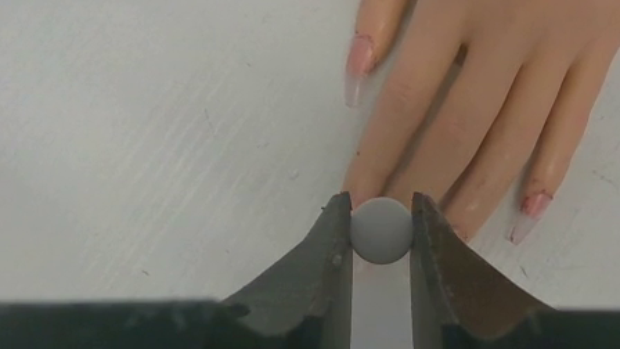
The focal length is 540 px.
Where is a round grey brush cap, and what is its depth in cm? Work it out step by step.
Location: (382, 220)
Endpoints: (381, 198), (381, 263)
Size in pixels = 263 - 198 = 65 px
True size: about 1.5 cm
Depth = focal length * true size / size in pixels = 540 * 1.5 / 65 = 12.5 cm
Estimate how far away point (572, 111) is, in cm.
17.4
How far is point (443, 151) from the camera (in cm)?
17.2
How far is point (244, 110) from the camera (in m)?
0.19
